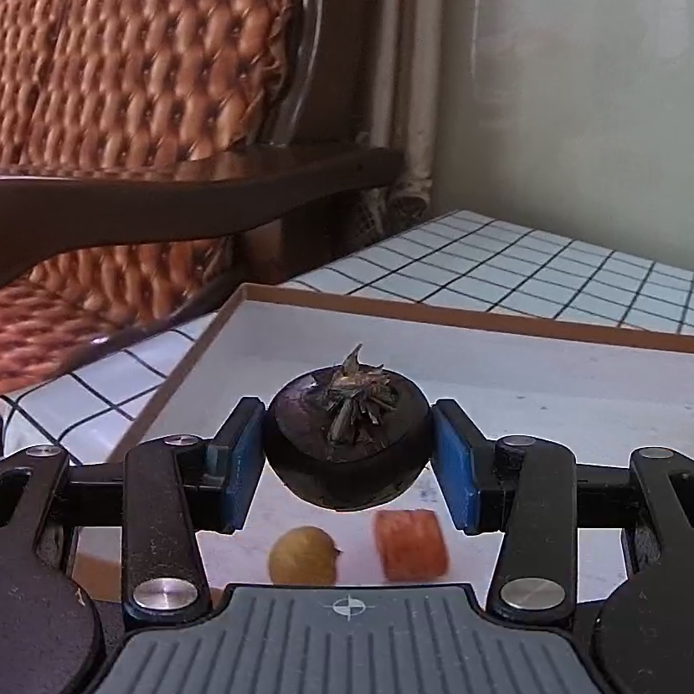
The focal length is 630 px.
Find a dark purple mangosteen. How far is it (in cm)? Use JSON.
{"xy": [347, 450], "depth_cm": 12.7}
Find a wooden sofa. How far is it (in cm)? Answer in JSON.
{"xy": [57, 154], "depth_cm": 81.4}
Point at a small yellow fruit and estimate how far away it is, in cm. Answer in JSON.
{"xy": [303, 555], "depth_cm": 19.8}
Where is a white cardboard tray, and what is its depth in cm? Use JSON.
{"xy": [517, 346], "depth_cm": 33.9}
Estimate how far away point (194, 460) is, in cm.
10.4
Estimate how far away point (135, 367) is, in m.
0.346
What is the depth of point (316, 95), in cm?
64.2
